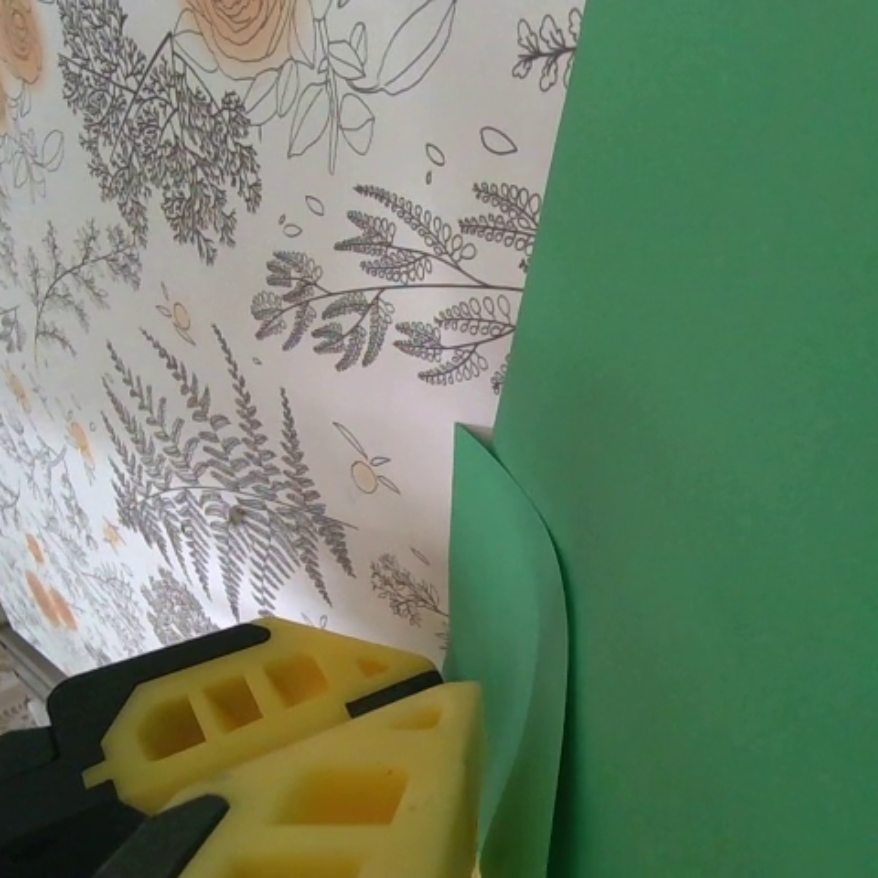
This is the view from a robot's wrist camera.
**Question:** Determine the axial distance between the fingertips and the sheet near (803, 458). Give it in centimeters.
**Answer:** roughly 0.8 cm

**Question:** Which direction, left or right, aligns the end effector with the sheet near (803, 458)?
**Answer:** right

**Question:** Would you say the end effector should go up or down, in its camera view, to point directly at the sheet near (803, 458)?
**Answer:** up

